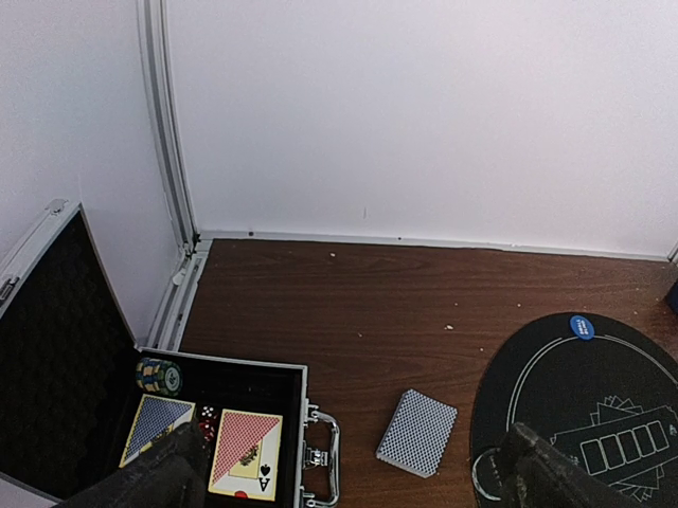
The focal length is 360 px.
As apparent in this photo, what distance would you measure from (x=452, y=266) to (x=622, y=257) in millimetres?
465

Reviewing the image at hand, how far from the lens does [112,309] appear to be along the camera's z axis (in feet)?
1.019

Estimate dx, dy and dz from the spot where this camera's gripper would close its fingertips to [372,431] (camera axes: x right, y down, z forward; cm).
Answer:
(2.6, 13.0, 26.7)

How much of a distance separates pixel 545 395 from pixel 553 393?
1.5cm

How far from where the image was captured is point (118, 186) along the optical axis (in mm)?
374

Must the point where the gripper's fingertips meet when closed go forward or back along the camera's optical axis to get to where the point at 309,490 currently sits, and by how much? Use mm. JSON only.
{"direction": "forward", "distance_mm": 208}

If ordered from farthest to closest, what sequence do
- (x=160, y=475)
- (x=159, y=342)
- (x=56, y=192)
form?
(x=159, y=342) → (x=56, y=192) → (x=160, y=475)

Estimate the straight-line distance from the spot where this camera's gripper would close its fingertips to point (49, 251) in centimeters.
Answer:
26.3

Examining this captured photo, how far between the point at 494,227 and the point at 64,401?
0.676 metres

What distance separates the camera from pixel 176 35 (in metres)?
0.384

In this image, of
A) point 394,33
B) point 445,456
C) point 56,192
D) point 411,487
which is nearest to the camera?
point 56,192

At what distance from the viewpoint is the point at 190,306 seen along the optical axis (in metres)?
0.463

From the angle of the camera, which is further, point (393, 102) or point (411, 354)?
point (393, 102)

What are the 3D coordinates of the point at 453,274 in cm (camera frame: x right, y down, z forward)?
(17.1, 1.7, 55.9)

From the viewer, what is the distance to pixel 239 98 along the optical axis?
18.04 inches

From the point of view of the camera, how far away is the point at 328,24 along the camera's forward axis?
1.302 feet

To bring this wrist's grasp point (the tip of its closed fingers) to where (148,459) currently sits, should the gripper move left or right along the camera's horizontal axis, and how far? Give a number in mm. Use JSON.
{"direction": "left", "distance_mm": 50}

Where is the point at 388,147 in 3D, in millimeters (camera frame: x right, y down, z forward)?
(61, -176, 518)

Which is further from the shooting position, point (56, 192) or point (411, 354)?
point (411, 354)

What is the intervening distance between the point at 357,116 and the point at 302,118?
0.262 ft

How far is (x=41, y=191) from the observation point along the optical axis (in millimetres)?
235

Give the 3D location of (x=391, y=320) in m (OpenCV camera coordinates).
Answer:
(0.059, 0.076, 0.480)

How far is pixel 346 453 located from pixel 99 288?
0.302 meters

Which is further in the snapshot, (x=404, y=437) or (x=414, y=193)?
(x=414, y=193)

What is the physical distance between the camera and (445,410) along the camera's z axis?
1.205 feet

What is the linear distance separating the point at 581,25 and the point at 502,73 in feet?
0.528

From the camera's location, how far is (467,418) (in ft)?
1.234
